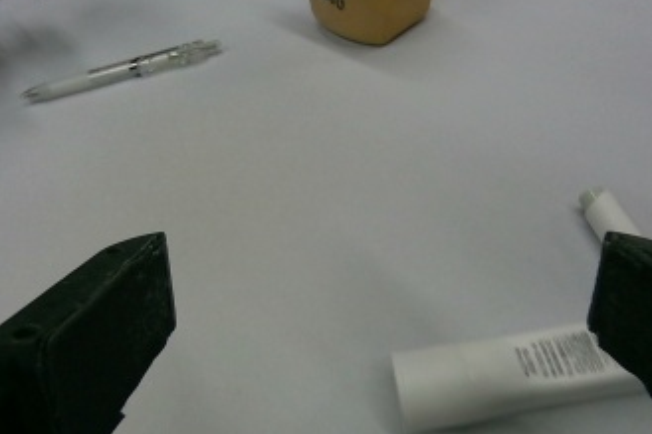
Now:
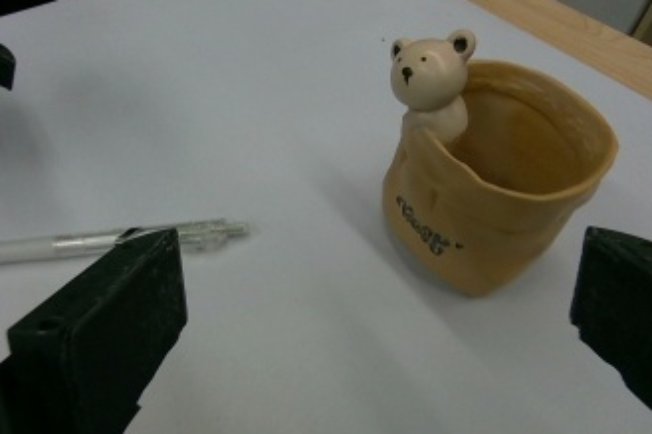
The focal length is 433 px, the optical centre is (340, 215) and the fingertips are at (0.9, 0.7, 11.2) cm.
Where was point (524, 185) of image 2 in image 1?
out of view
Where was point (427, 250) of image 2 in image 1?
[336, 10]
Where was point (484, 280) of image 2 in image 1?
[384, 20]
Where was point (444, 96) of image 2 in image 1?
out of view
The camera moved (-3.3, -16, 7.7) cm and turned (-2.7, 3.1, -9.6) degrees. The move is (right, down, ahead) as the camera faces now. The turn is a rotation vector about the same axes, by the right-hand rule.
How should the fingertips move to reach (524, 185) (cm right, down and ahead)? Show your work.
Same point in image 1: out of view, so can't triangulate
Depth by eye ≈ 20.8 cm
Right of the camera = (x - centre x) * depth / focal length = (524 - 340) * 20.8 / 433 = 8.8 cm
Down from the camera = (y - centre y) * depth / focal length = (185 - 215) * 20.8 / 433 = -1.4 cm
Offset = (right, down, depth) - fingertips = (8.8, -1.4, 20.8) - (0.9, 0.7, 11.2) = (7.9, -2.1, 9.6) cm
Would the fingertips close on that exact spot? no
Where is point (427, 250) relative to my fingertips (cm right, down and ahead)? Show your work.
Same point in image 1: (336, 10)
Lens distortion: small
With the camera's turn undone = (336, 10) rotated by (2.7, -3.1, 9.6) degrees = (349, -15)
Shift in y = -15 - 250 = -265 px
Pixels from centre = -15 - 215 = -230 px
Depth = (focal length * move down - pixels from centre * move ahead) / shift = (433 * (-16) - (-230) * 7.7) / (-265) = (-6928 - (-1771)) / (-265) = -5157 / (-265) = 19.5 cm
Right of the camera = (x - centre x) * depth / focal length = (427 - 340) * 19.5 / 433 = 3.9 cm
Down from the camera = (y - centre y) * depth / focal length = (250 - 215) * 19.5 / 433 = 1.6 cm
Offset = (right, down, depth) - fingertips = (3.9, 1.6, 19.5) - (0.9, 0.7, 11.2) = (3.0, 0.9, 8.3) cm
Would the fingertips close on that exact spot? no
